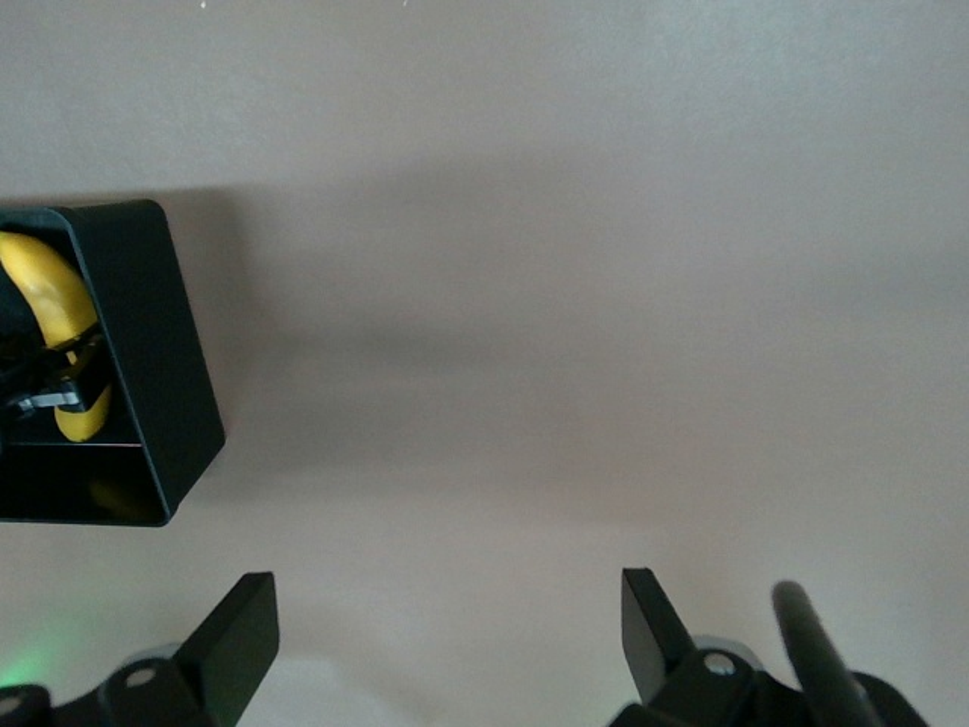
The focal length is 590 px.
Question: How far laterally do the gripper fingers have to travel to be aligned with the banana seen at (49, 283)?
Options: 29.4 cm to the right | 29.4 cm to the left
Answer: 29.4 cm to the left

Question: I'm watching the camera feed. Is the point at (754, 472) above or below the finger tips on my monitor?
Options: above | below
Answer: above

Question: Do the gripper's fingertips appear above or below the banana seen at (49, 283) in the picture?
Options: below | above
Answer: below

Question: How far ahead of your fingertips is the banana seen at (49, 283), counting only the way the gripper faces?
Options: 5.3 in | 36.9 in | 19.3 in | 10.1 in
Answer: 10.1 in

